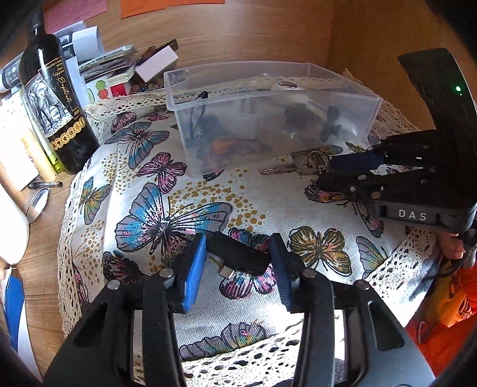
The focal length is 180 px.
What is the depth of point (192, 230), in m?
0.130
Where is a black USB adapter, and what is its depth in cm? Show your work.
Location: (238, 255)
Edge pixels: (225, 277), (242, 242)
Span in pixels = √((242 − 225)² + (277 − 242)²) = 39 px
Physical span ≈ 2.5 cm
Depth = focal length × physical span / span in pixels = 180 × 2.5 / 39 = 11.5 cm
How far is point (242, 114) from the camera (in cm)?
13.0
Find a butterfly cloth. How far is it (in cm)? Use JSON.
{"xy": [167, 208], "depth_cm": 14.0}
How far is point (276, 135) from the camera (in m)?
0.160
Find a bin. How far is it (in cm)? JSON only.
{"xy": [268, 98], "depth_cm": 12.5}
